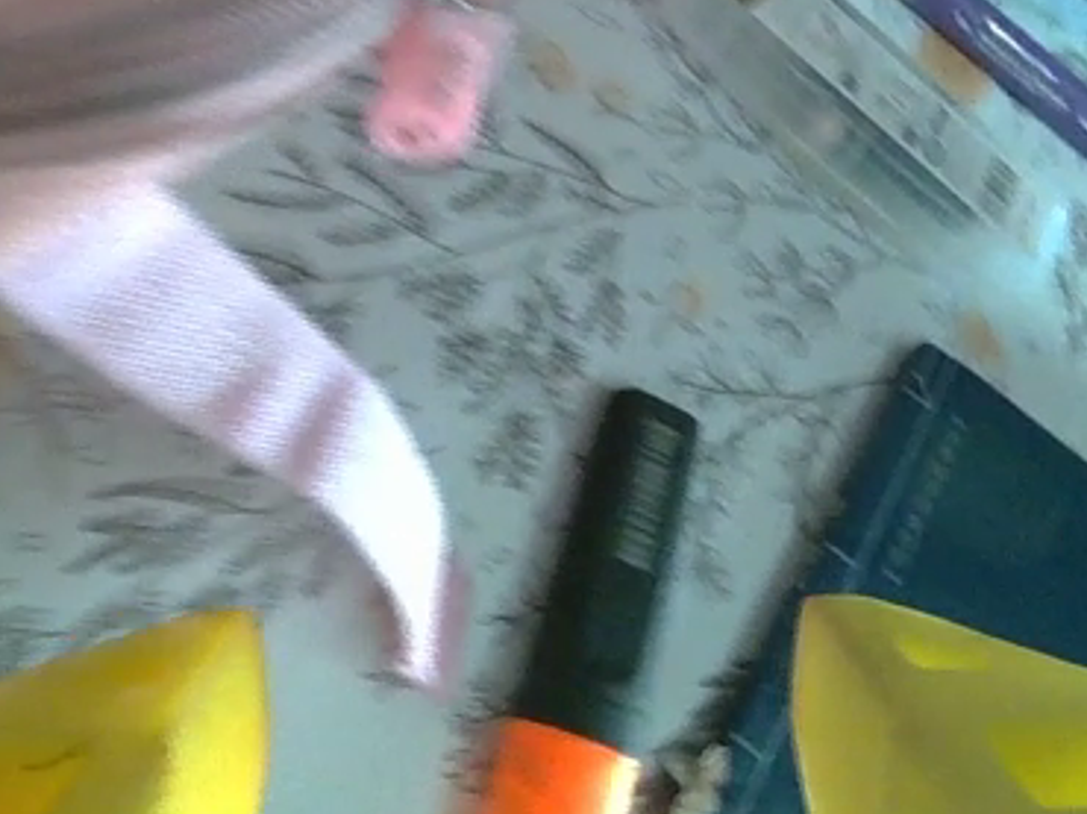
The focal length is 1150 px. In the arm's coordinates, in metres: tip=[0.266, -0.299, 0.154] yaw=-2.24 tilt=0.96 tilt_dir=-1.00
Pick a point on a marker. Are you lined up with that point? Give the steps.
Marker: at (562, 791)
Going straight down, the gripper lands at: (220, 721)
Gap right in the picture ≈ 0.061 m
Gap up in the picture ≈ -0.012 m
Picture right, in the arm's axes = (cos(yaw), sin(yaw)) = (cos(-2.24), sin(-2.24)) = (-0.620, -0.784)
Picture up, in the arm's axes = (-sin(yaw), cos(yaw)) = (0.784, -0.620)
Move = gap right × picture right + gap up × picture up = 0.061 × (-0.620, -0.784) + (-0.012) × (0.784, -0.620) = (-0.047, -0.040) m
Target = tip + move = (0.266, -0.299) + (-0.047, -0.040) = (0.219, -0.339) m
Distance to move = √((-0.047)² + (-0.040)²) = 0.062 m
Lined up (within 0.02 m)? 0.062 ≥ 0.02, so no
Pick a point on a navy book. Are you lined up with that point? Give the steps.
Navy book: at (973, 521)
Going straight down, the gripper lands at: (220, 721)
Gap right in the picture ≈ 0.174 m
Gap up in the picture ≈ 0.046 m
Picture right, in the arm's axes = (cos(yaw), sin(yaw)) = (cos(-2.24), sin(-2.24)) = (-0.620, -0.784)
Picture up, in the arm's axes = (-sin(yaw), cos(yaw)) = (0.784, -0.620)
Move = gap right × picture right + gap up × picture up = 0.174 × (-0.620, -0.784) + 0.046 × (0.784, -0.620) = (-0.072, -0.165) m
Target = tip + move = (0.266, -0.299) + (-0.072, -0.165) = (0.194, -0.464) m
Distance to move = √((-0.072)² + (-0.165)²) = 0.180 m
Lined up (within 0.02 m)? 0.180 ≥ 0.02, so no
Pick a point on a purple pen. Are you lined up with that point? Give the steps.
Purple pen: at (947, 4)
Going straight down, the gripper lands at: (220, 721)
Gap right in the picture ≈ 0.194 m
Gap up in the picture ≈ 0.200 m
Picture right, in the arm's axes = (cos(yaw), sin(yaw)) = (cos(-2.24), sin(-2.24)) = (-0.620, -0.784)
Picture up, in the arm's axes = (-sin(yaw), cos(yaw)) = (0.784, -0.620)
Move = gap right × picture right + gap up × picture up = 0.194 × (-0.620, -0.784) + 0.200 × (0.784, -0.620) = (0.037, -0.276) m
Target = tip + move = (0.266, -0.299) + (0.037, -0.276) = (0.303, -0.575) m
Distance to move = √(0.037² + (-0.276)²) = 0.278 m
Lined up (within 0.02 m)? 0.278 ≥ 0.02, so no
